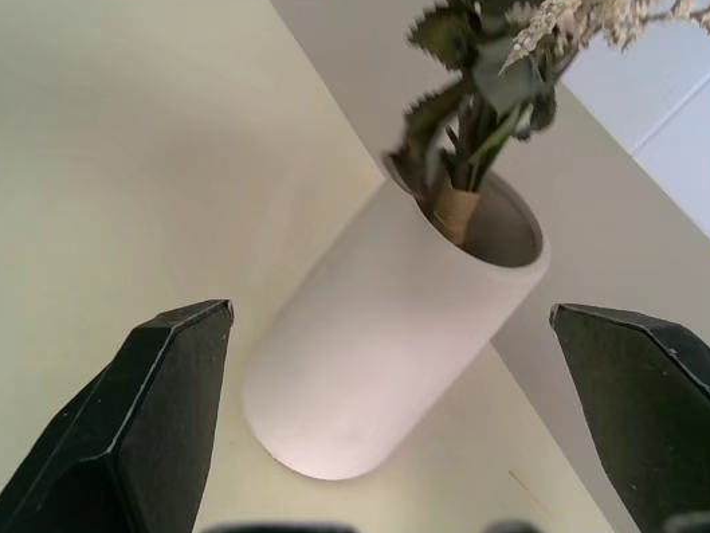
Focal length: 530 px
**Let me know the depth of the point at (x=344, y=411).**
0.212 m

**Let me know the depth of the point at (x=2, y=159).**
0.287 m

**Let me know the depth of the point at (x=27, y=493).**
0.054 m

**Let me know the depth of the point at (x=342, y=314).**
0.198 m

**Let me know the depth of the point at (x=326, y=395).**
0.210 m

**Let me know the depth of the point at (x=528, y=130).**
0.149 m

